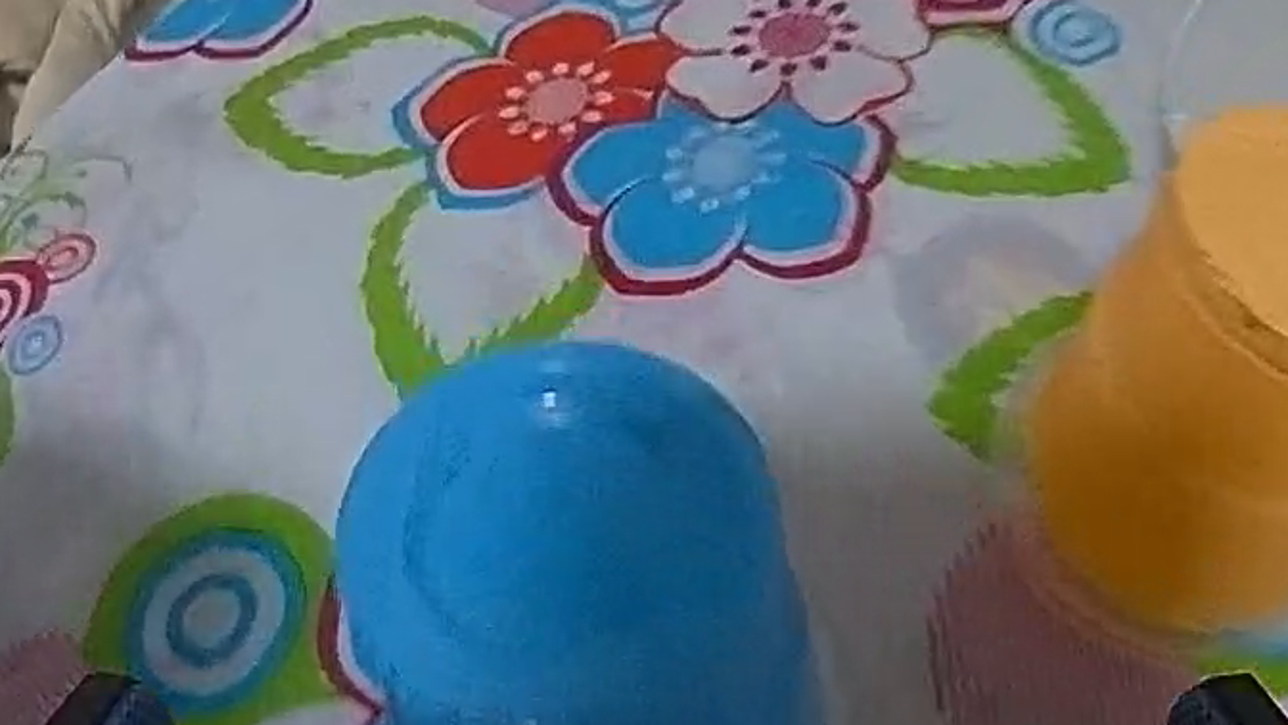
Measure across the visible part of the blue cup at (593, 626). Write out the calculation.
Real span: about 5.2 cm
Edges: (359, 668), (797, 590)
Span in the image = sqrt((797 - 359)^2 + (668 - 590)^2) = 445 px
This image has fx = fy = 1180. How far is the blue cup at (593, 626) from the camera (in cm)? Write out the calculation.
Depth = focal length * real span / span in the image = 1180 * 5.2 / 445 = 13.8 cm
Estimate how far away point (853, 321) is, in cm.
25.0
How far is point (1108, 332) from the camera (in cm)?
18.3
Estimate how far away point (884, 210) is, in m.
0.268
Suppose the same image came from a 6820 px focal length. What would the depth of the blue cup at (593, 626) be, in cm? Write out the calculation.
Depth = focal length * real span / span in the image = 6820 * 5.2 / 445 = 79.7 cm
